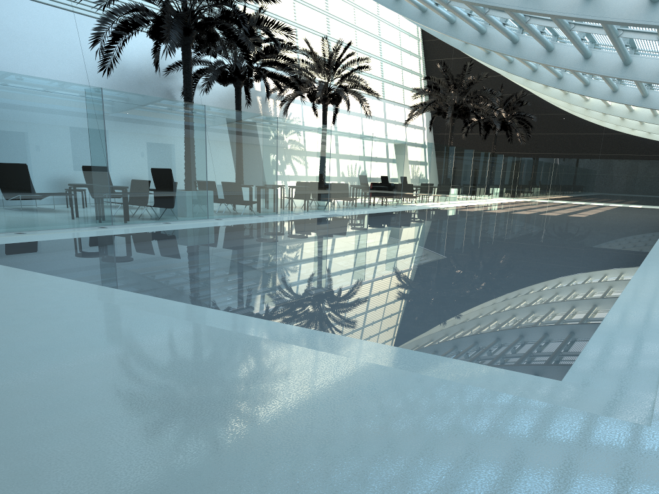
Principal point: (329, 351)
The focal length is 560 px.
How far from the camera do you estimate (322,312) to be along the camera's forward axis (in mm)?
5385

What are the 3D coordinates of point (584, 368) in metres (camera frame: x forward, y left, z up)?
(4.06, -1.84, -0.12)

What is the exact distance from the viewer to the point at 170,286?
20.6 feet

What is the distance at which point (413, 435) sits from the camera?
2816mm

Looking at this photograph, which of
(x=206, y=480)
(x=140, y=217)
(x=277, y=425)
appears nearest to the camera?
(x=206, y=480)

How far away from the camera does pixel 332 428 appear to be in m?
2.87

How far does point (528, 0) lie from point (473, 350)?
7.81 meters

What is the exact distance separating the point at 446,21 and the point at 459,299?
1294 centimetres

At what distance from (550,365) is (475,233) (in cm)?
1010

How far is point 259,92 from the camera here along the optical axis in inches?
979

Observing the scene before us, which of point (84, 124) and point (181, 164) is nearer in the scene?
point (84, 124)

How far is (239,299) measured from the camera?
5804mm

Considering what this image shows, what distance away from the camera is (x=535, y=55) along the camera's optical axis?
14.7m

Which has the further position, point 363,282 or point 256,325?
point 363,282

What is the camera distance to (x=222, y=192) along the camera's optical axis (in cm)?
1433

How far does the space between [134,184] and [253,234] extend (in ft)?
9.45

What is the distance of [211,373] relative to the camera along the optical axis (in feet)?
11.7

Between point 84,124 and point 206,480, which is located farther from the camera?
point 84,124

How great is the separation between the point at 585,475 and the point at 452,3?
44.0 ft

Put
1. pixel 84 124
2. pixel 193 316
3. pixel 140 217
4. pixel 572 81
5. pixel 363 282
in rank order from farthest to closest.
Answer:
pixel 572 81 > pixel 140 217 > pixel 84 124 > pixel 363 282 > pixel 193 316

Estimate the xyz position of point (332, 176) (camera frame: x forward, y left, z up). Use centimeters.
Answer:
(1850, -10, 577)

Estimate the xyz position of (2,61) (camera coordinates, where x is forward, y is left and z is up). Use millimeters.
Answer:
(15602, 9100, 8066)

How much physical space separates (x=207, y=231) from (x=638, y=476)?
10.6m
